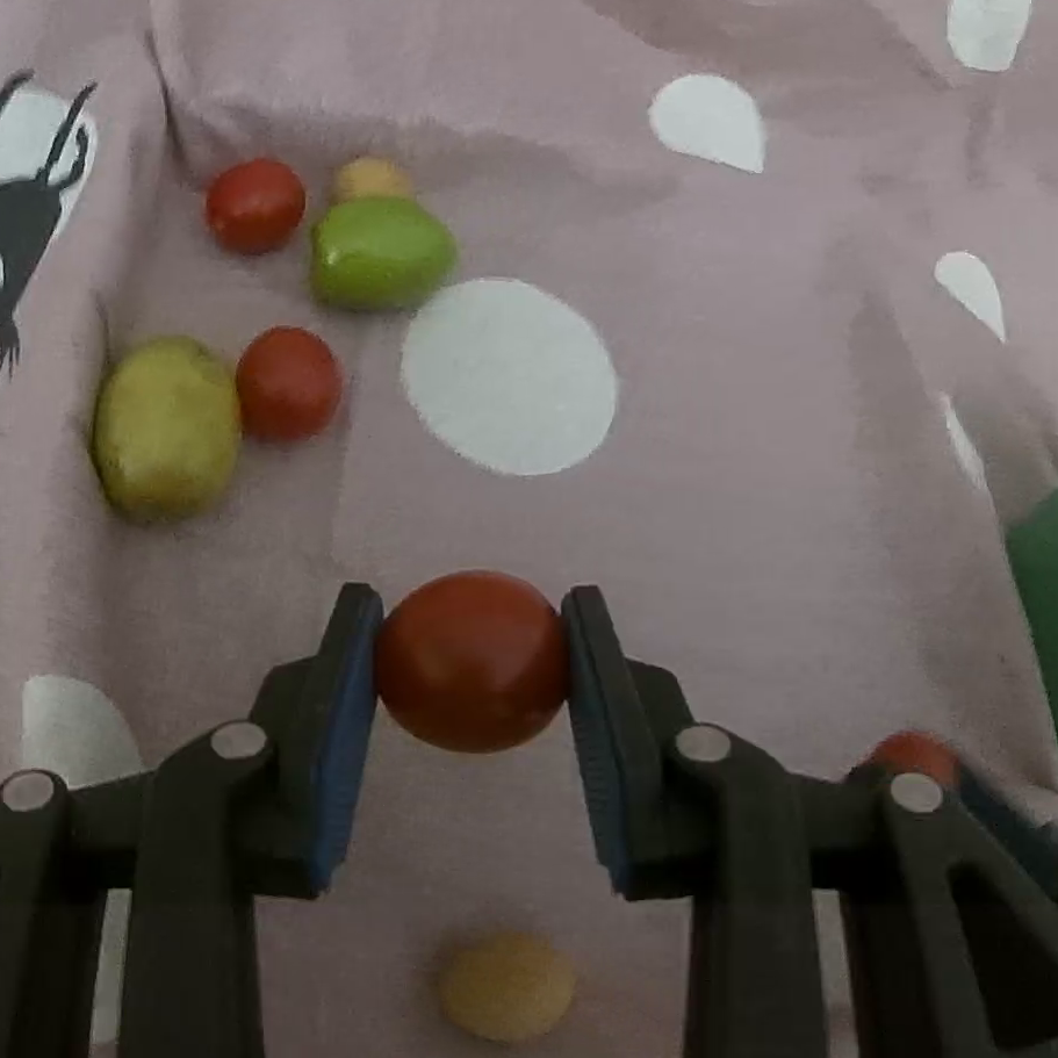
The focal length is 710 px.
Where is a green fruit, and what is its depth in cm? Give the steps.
Location: (376, 253)
Edges: (383, 196), (383, 308)
Size in the image = 308 - 196 = 112 px
Actual size ≈ 3.2 cm
Distance from the camera = focal length · actual size / size in the image = 710 · 3.2 / 112 = 20.3 cm
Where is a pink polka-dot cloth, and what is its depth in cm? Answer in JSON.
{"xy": [815, 64], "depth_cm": 27.9}
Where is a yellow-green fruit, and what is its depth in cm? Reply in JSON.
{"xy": [164, 437], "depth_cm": 13.8}
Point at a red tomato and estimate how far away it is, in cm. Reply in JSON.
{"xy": [474, 652], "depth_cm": 10.3}
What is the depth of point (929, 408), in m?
0.23
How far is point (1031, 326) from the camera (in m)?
0.35
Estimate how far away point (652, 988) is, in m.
0.13
